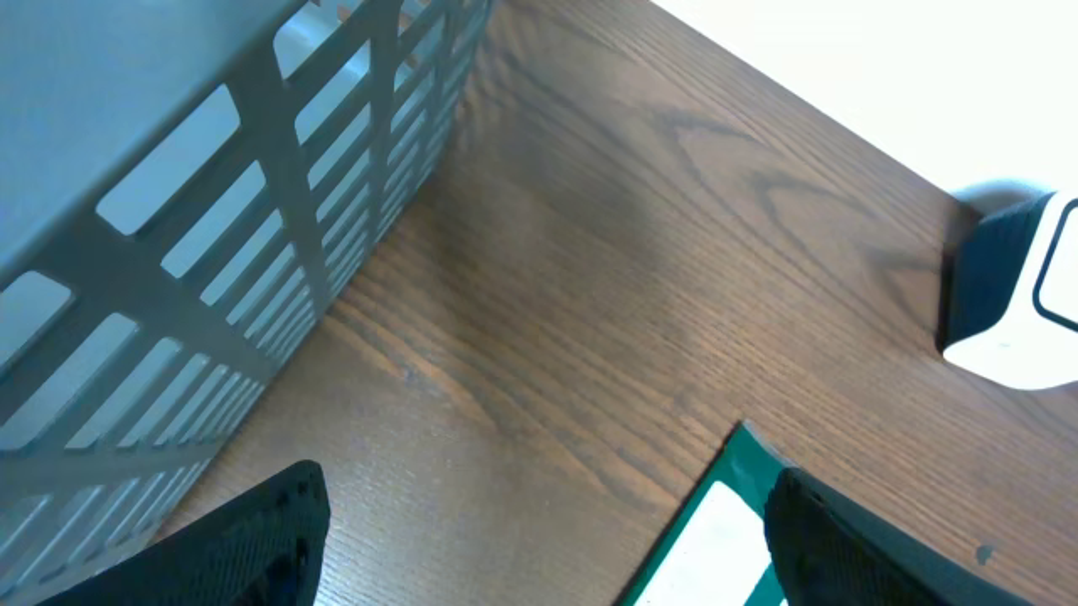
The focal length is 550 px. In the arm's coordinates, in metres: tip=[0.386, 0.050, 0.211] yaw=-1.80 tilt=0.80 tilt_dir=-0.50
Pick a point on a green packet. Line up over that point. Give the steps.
Green packet: at (709, 566)
Going straight down, the gripper lands at: (431, 483)
Gap right in the picture ≈ 0.164 m
Gap up in the picture ≈ -0.047 m
Picture right, in the arm's axes = (cos(yaw), sin(yaw)) = (cos(-1.80), sin(-1.80)) = (-0.227, -0.974)
Picture up, in the arm's axes = (-sin(yaw), cos(yaw)) = (0.974, -0.227)
Move = gap right × picture right + gap up × picture up = 0.164 × (-0.227, -0.974) + (-0.047) × (0.974, -0.227) = (-0.083, -0.149) m
New position = tip + move = (0.386, 0.050) + (-0.083, -0.149) = (0.303, -0.099) m
Length of the move = √((-0.083)² + (-0.149)²) = 0.171 m
Lined up before moving (within 0.02 m)? 0.171 ≥ 0.02, so no
